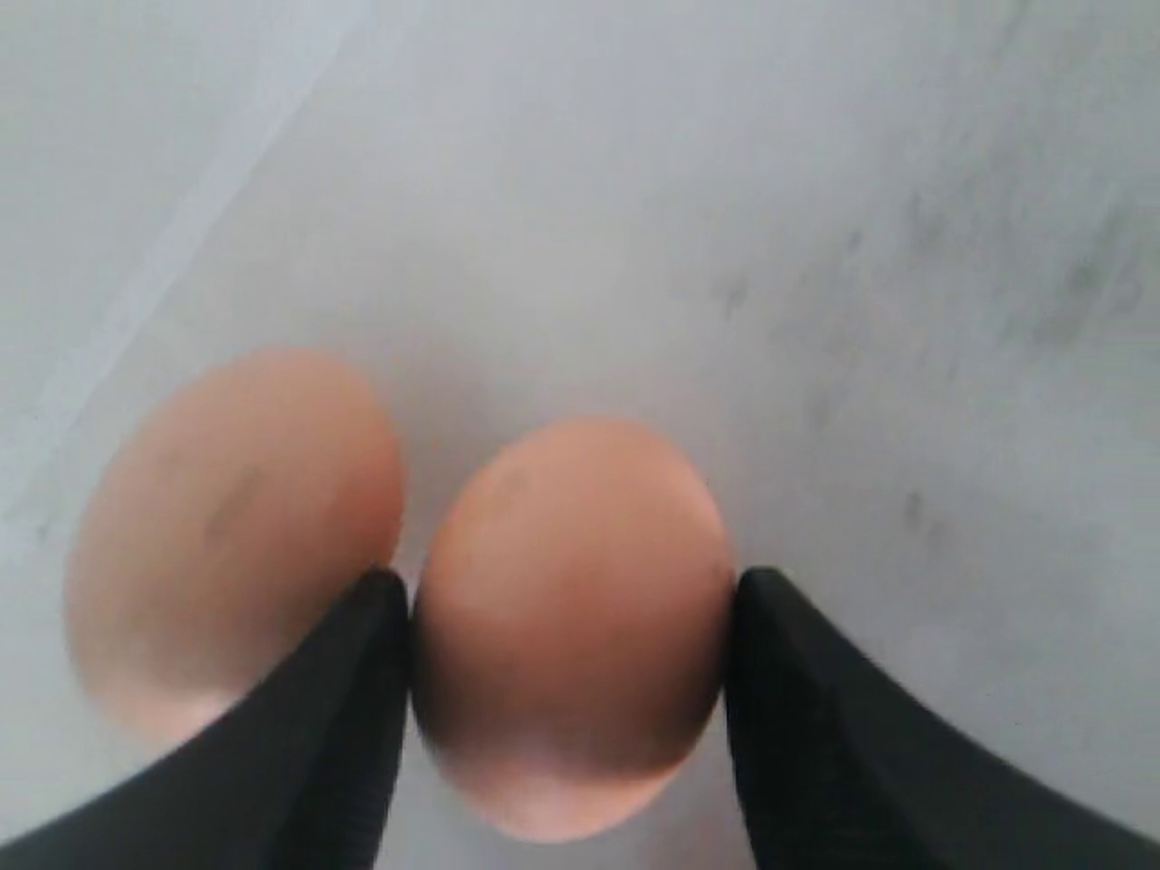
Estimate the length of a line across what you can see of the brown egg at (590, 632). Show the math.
Physical size ≈ 3.7 cm
Opposite edges: (418, 607), (722, 652)
Size in pixels = √((722 − 418)² + (652 − 607)²) = 307 px
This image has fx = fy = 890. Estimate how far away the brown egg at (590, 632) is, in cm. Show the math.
Distance from the camera = focal length × physical size / size in pixels = 890 × 3.7 / 307 = 10.7 cm
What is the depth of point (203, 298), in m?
0.15
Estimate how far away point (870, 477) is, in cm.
12.8
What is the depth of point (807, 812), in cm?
8.9
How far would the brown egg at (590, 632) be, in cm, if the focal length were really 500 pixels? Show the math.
Distance from the camera = focal length × physical size / size in pixels = 500 × 3.7 / 307 = 6.0 cm
